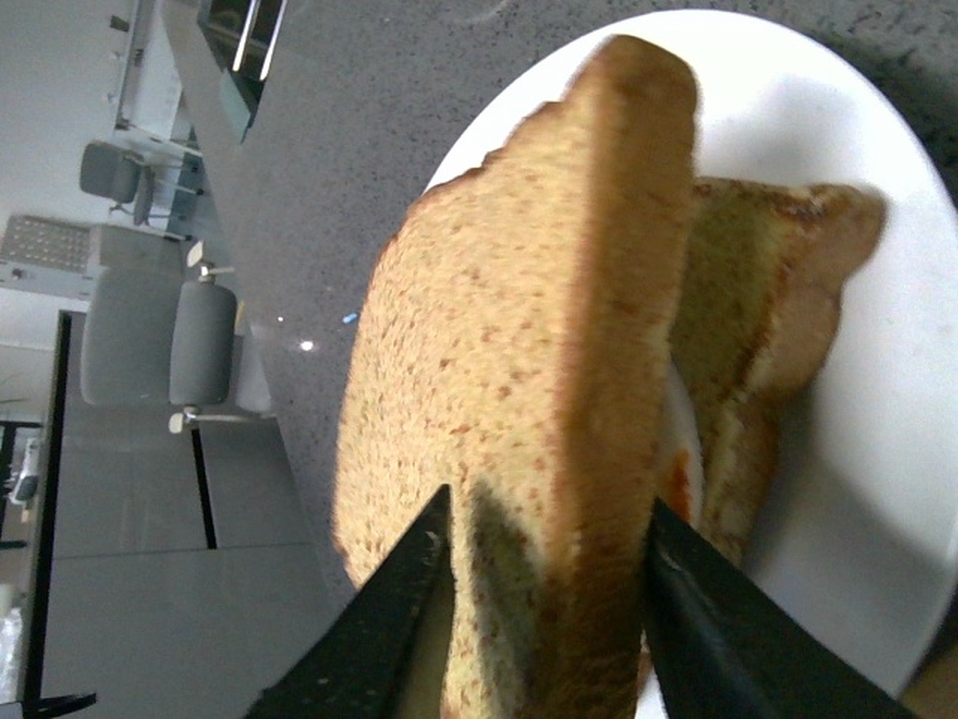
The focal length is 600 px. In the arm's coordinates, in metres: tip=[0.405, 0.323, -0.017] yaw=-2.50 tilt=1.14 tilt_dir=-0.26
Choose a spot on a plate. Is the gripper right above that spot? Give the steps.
Plate: pixel (885, 388)
Spot straight below the gripper: (526, 500)
Gap right in the image ≈ 0.040 m
Gap up in the image ≈ 0.020 m
Image right, in the arm's axes = (cos(yaw), sin(yaw)) = (cos(-2.50), sin(-2.50)) = (-0.801, -0.598)
Image up, in the arm's axes = (-sin(yaw), cos(yaw)) = (0.598, -0.801)
Move = gap right × image right + gap up × image up = 0.040 × (-0.801, -0.598) + 0.020 × (0.598, -0.801) = (-0.020, -0.040) m
New position = tip + move = (0.405, 0.323) + (-0.020, -0.040) = (0.385, 0.283) m
Length of the move = √((-0.020)² + (-0.040)²) = 0.045 m
Lined up (within 0.02 m)? 0.045 ≥ 0.02, so no
